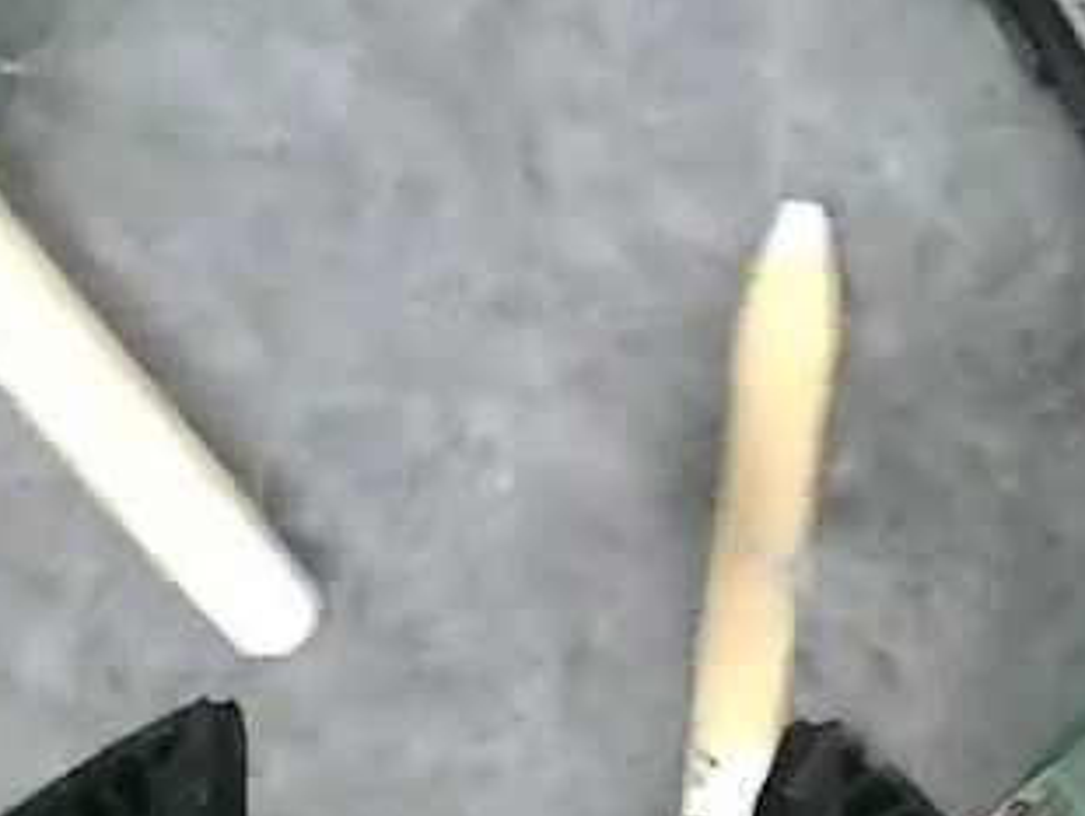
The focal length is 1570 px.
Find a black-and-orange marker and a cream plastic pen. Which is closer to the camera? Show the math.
Black-and-orange marker: at (1083, 12), depth ~ 18.0 cm
Cream plastic pen: at (740, 677), depth ~ 20.4 cm
Comparison: 18.0 < 20.4
Closer to the camera: black-and-orange marker
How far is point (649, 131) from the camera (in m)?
0.188
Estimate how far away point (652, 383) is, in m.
0.198
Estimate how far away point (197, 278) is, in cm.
18.9
